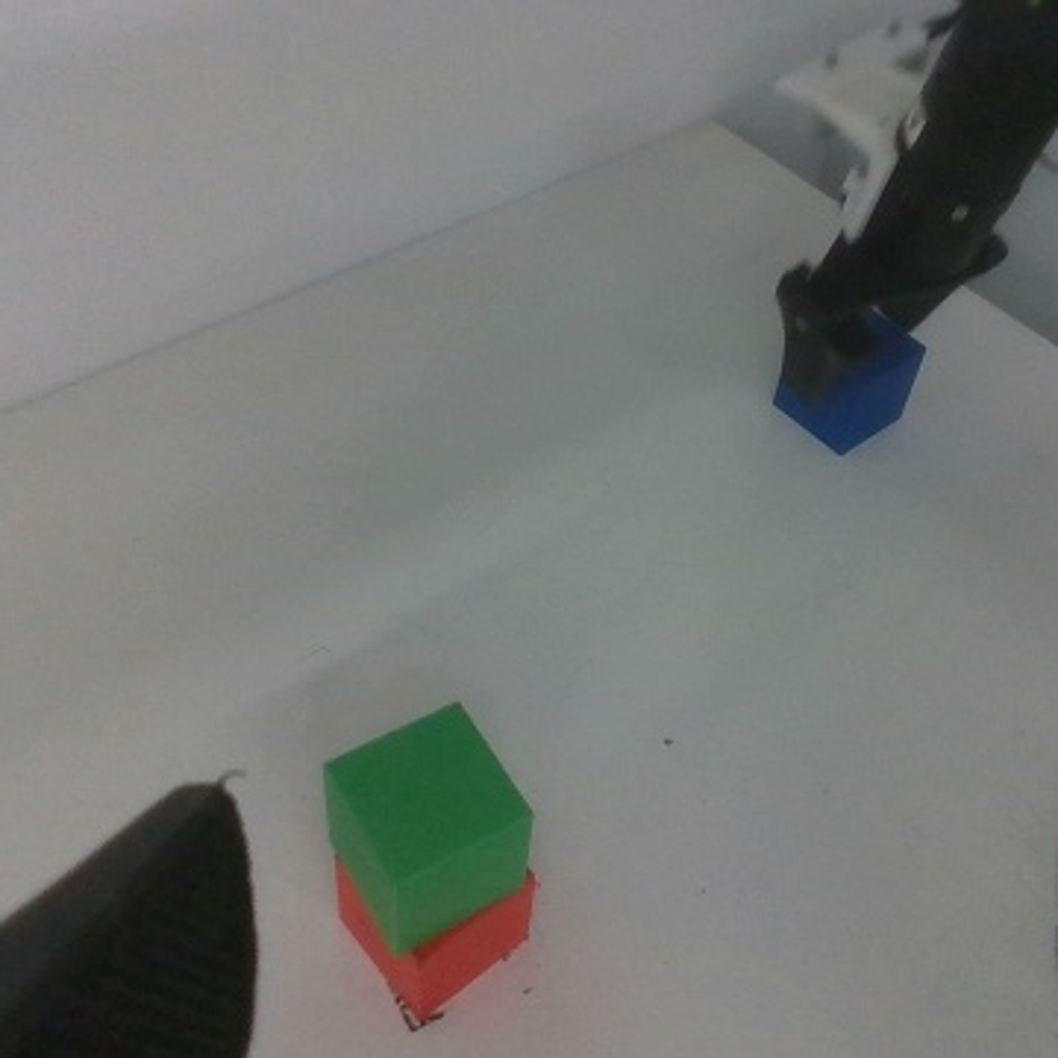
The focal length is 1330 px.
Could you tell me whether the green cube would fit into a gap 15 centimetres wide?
yep
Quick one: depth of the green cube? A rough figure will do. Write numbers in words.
forty-three centimetres
